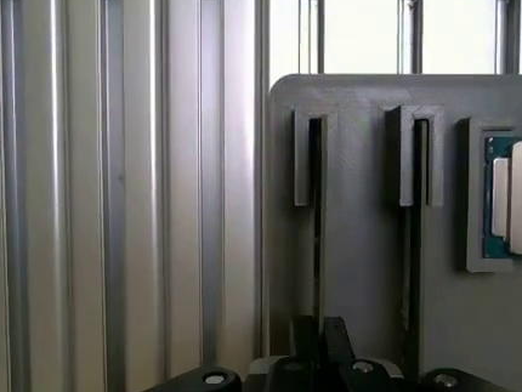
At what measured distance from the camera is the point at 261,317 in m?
0.194

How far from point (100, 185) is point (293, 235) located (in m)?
0.081

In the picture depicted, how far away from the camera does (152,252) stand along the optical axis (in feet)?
0.644

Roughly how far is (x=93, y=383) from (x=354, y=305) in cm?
11.2

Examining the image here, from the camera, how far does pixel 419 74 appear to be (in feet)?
0.594

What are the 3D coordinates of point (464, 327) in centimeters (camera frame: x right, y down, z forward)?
(8.0, 5.2, 18.4)

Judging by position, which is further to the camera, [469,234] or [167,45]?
[167,45]

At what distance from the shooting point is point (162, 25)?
19.4 centimetres

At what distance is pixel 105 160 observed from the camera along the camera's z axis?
197 millimetres

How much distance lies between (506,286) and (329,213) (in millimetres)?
76

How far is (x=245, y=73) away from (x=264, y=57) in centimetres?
1.0

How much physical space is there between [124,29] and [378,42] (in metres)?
0.102

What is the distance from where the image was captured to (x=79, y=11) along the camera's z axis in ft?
0.634

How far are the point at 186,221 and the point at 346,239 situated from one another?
2.54 inches

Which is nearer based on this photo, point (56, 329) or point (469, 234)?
point (469, 234)

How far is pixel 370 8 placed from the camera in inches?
7.42

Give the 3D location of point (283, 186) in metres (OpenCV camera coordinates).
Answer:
(0.009, -0.004, 0.188)

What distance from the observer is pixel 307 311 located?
0.618 feet

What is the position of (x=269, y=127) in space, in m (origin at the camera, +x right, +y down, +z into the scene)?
(0.004, -0.027, 0.188)

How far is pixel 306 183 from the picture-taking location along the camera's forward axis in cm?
16.7

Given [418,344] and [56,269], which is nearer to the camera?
[418,344]
